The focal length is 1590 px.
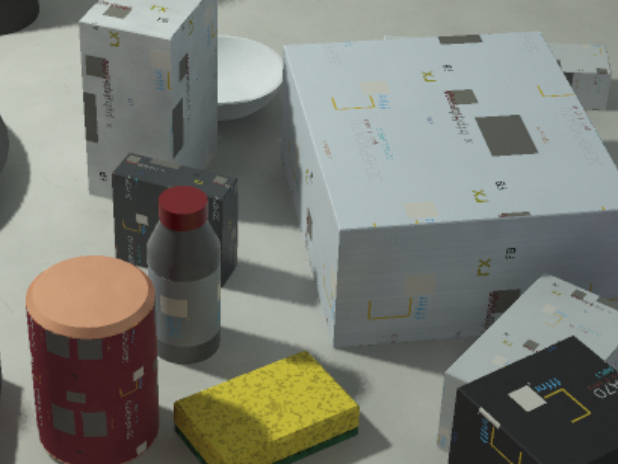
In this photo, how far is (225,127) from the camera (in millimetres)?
1251

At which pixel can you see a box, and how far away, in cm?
(150,73), 109.2 cm

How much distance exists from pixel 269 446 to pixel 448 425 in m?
0.109

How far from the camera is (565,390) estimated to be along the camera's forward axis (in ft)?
2.313

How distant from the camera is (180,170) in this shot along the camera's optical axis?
3.512ft

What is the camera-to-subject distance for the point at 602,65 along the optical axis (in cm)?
127.8

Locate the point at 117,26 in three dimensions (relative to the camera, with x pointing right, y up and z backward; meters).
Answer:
(-0.131, 0.140, -1.081)

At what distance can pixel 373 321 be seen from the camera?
3.392 feet

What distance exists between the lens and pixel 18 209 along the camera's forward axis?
1.155 m

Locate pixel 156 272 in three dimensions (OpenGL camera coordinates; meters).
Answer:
(-0.095, -0.025, -0.989)

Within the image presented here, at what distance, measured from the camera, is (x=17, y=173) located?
1192 mm

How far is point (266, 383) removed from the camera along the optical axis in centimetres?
97.8
